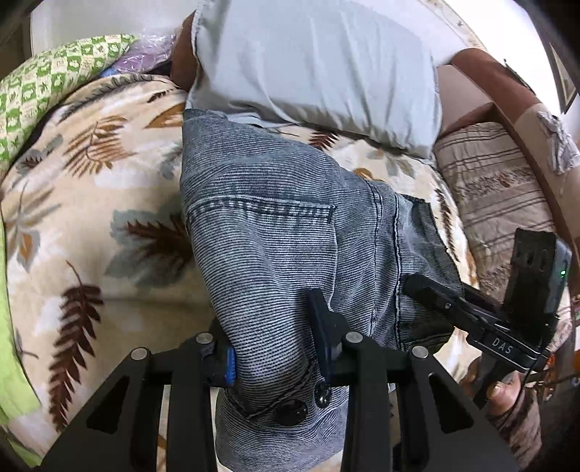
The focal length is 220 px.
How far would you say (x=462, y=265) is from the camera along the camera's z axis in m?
0.40

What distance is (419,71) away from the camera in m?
0.36

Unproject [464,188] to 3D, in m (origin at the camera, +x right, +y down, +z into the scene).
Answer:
(0.546, -0.147, 0.476)

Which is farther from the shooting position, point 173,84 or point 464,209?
point 464,209

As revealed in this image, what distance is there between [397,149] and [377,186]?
1.564ft

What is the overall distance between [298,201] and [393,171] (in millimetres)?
443

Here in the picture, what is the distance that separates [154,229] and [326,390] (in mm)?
245

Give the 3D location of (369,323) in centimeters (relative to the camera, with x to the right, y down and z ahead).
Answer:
(5.7, 5.2, 12.4)

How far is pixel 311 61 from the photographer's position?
0.31 meters

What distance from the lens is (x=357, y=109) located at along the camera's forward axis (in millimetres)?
370

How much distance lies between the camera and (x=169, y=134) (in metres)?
0.31

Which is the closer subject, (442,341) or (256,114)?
(442,341)

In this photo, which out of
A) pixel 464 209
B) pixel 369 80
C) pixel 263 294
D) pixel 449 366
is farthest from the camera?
pixel 464 209

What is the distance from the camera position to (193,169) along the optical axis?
0.11 m

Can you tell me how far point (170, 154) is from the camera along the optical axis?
0.965 ft

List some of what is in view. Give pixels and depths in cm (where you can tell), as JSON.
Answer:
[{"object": "striped cushion", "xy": [496, 189]}, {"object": "grey pillow", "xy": [318, 72], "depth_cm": 32.2}, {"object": "leaf-print blanket", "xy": [90, 224], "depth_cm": 20.9}, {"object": "grey-blue denim pants", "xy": [275, 232], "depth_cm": 11.2}]

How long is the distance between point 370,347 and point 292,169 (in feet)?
0.32

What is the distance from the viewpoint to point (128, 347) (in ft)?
0.56
